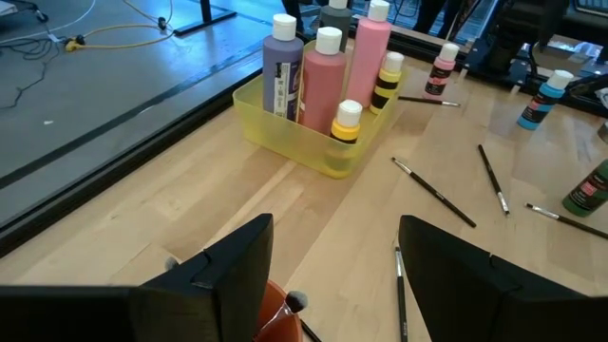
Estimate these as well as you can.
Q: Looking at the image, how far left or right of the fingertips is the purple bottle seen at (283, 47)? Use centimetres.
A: 4 centimeters to the left.
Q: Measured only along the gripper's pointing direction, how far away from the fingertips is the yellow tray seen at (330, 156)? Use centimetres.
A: The yellow tray seen at (330, 156): 27 centimeters.
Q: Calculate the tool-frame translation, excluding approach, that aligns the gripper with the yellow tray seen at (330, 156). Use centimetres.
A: You'd move 2 centimeters to the right and 5 centimeters down.
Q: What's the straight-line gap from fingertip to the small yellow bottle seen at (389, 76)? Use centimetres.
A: 42 centimeters in a straight line.
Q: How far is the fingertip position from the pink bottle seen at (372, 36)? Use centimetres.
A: About 41 centimeters.
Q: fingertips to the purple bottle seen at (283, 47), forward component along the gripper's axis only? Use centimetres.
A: Roughly 29 centimeters ahead of the tips.
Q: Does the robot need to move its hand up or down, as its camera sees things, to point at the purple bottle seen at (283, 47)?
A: Up, as the camera sees it.
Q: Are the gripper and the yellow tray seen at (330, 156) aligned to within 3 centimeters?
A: no
